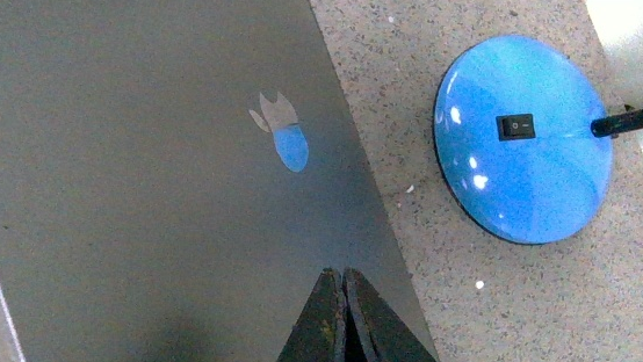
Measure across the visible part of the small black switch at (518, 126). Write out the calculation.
Physical span ≈ 2.1 cm
Edge pixels: (498, 128), (533, 125)
Span in pixels = √((533 - 498)² + (128 - 125)²) = 35 px
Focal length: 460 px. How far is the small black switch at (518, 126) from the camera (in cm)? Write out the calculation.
Distance from the camera = focal length × physical span / span in pixels = 460 × 2.1 / 35 = 27.6 cm
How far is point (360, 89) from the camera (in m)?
0.281
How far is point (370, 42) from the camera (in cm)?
28.9
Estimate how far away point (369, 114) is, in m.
0.280
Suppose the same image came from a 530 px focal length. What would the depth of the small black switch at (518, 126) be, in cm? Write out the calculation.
Distance from the camera = focal length × physical span / span in pixels = 530 × 2.1 / 35 = 31.8 cm
